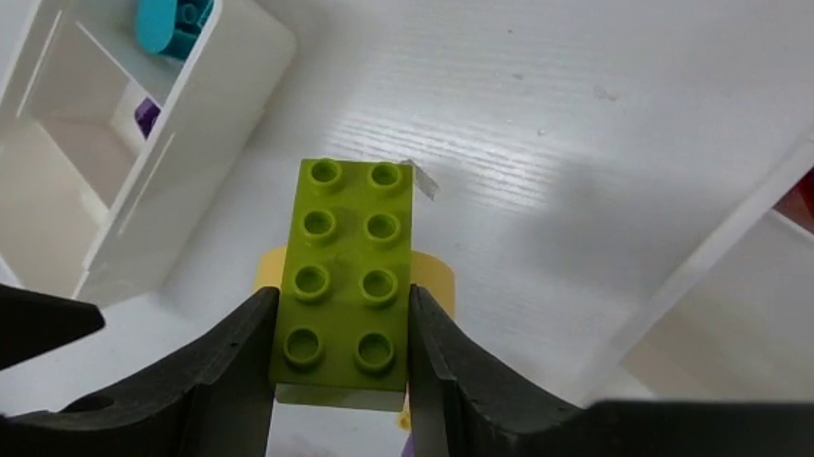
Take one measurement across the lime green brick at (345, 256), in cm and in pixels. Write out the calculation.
True span ~ 6.4 cm
Endpoints: (335, 404), (353, 162)
Span in pixels = sqrt((353 - 335)**2 + (404 - 162)**2) = 243 px
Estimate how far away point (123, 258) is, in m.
0.388
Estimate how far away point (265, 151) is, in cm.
40.6
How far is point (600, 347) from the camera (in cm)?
31.0
